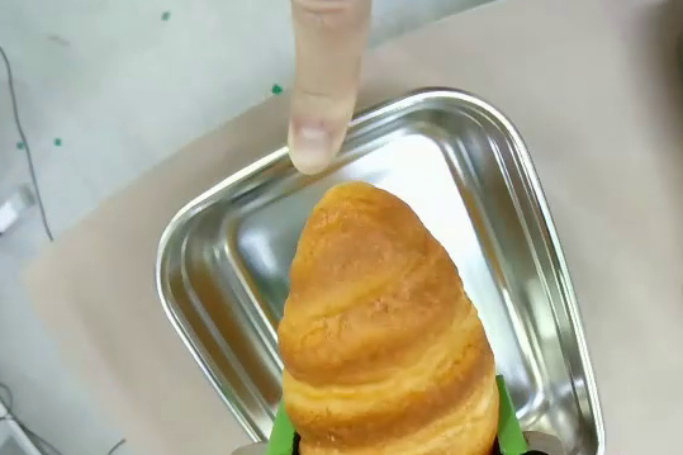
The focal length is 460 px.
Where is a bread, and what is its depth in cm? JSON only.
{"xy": [388, 368], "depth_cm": 10.3}
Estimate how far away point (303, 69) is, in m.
0.109
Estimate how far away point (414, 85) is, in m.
0.177
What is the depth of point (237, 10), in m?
0.925
